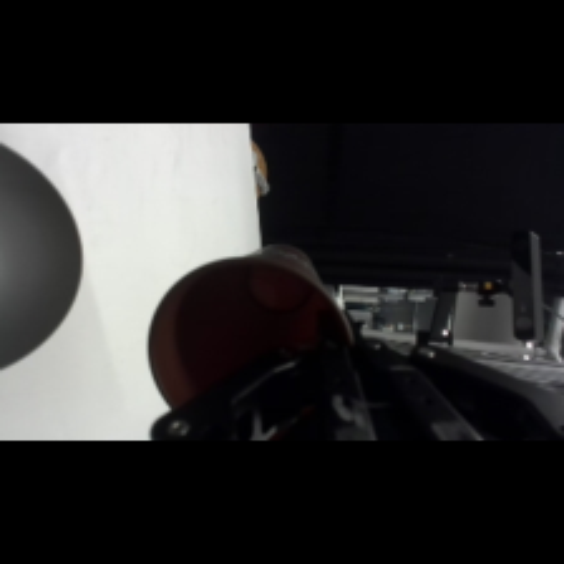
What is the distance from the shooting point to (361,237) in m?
1.25

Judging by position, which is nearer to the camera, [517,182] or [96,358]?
[96,358]

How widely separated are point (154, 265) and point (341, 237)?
943 millimetres

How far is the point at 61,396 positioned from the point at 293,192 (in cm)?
116.1

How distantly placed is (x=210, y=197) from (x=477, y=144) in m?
1.00

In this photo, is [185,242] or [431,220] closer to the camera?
[185,242]

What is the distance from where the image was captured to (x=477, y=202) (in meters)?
1.11

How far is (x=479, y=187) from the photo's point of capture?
109.8 cm

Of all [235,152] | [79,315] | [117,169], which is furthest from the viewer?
[235,152]

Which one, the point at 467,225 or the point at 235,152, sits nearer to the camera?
the point at 235,152

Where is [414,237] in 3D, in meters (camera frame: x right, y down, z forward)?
(0.519, -0.190, 1.205)

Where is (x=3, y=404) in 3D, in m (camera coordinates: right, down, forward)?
(-0.257, 0.109, 0.280)

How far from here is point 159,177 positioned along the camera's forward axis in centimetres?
45.2

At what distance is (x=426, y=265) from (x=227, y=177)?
85.8 centimetres

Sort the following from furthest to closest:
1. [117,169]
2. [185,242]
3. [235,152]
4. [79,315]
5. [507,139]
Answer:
[507,139], [235,152], [185,242], [117,169], [79,315]

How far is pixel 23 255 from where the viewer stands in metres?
0.27

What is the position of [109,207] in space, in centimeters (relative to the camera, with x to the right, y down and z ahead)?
(-21.3, -9.6, 37.4)

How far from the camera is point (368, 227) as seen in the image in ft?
4.10

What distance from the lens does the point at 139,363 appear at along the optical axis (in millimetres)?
429

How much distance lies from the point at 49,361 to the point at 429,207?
1.23 metres

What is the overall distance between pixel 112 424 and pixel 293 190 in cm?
113.6

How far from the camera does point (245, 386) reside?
9.7 centimetres

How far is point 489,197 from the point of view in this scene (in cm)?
109.9
